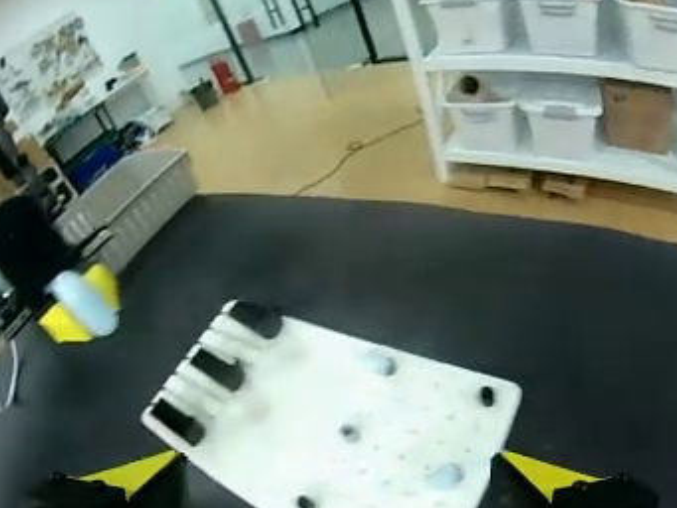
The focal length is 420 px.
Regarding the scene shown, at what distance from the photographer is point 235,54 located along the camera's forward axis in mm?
4137

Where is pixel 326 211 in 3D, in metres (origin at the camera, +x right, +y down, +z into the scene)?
(-0.015, -0.052, 0.513)

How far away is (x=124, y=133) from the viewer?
3.836 meters

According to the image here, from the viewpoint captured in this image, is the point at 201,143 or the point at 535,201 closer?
the point at 535,201

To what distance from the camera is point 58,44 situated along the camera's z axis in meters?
3.241

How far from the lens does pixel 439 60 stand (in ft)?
4.555

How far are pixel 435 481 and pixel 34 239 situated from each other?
365mm

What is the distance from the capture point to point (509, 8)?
3.993 feet

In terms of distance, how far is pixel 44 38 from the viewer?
309.4cm

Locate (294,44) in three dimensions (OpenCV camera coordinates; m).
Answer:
(-0.443, -2.104, 3.813)

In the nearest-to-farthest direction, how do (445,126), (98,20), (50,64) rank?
(445,126)
(50,64)
(98,20)

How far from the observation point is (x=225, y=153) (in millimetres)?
2938

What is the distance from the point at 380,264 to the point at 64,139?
412.1cm

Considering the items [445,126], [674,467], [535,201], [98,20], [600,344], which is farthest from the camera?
[98,20]

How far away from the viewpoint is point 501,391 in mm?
264

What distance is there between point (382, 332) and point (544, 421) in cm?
15.3

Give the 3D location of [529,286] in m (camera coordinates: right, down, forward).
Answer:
(0.160, 0.024, 0.329)

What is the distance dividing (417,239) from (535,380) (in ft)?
0.640

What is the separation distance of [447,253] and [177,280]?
0.331 metres

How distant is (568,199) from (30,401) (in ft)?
5.741

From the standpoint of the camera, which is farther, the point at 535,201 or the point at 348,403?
the point at 535,201

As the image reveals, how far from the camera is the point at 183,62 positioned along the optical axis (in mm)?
4453

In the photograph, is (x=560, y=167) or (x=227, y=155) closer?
(x=560, y=167)
